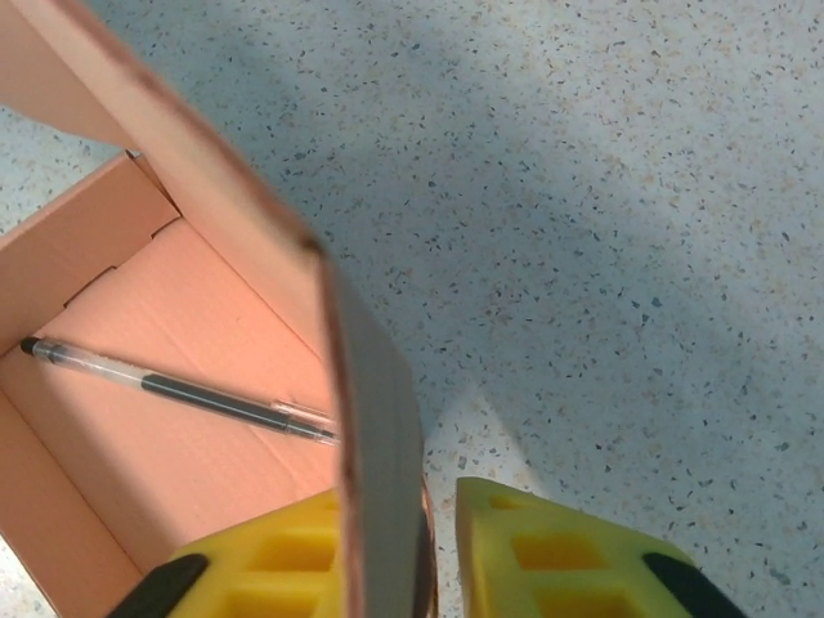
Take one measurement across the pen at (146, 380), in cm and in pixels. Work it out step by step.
Actual size ≈ 12.7 cm
Opposite edges: (21, 347), (322, 427)
Apparent size = √((322 - 21)² + (427 - 347)²) = 311 px
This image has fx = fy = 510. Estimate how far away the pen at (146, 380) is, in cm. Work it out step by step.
Distance = focal length × actual size / apparent size = 510 × 12.7 / 311 = 20.8 cm
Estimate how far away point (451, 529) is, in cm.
18.5
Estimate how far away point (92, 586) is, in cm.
16.1
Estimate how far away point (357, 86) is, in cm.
24.6
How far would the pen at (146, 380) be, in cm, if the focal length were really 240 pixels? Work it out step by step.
Distance = focal length × actual size / apparent size = 240 × 12.7 / 311 = 9.8 cm
